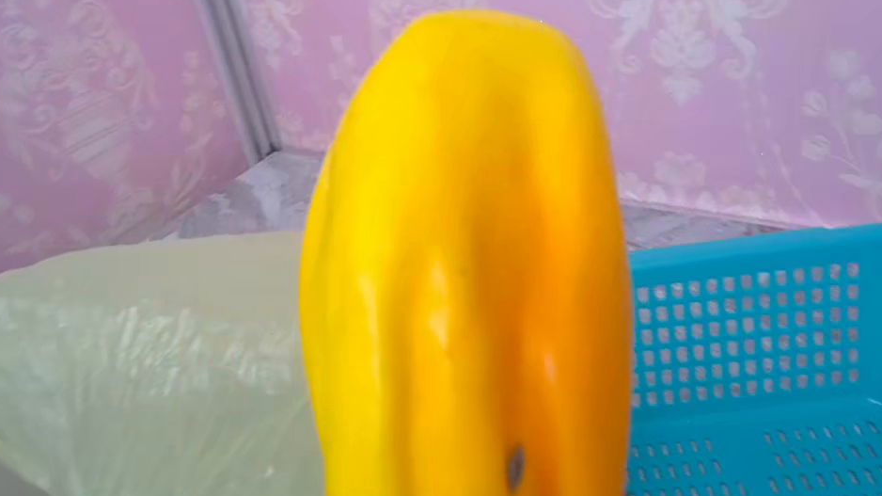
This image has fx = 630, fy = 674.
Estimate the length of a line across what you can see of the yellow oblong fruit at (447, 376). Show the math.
True size ≈ 4.0 cm
Edges: (309, 377), (629, 376)
Size in the image = √((629 - 309)² + (377 - 376)²) = 320 px
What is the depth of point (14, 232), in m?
0.683
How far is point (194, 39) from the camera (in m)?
0.843
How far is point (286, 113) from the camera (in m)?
0.909
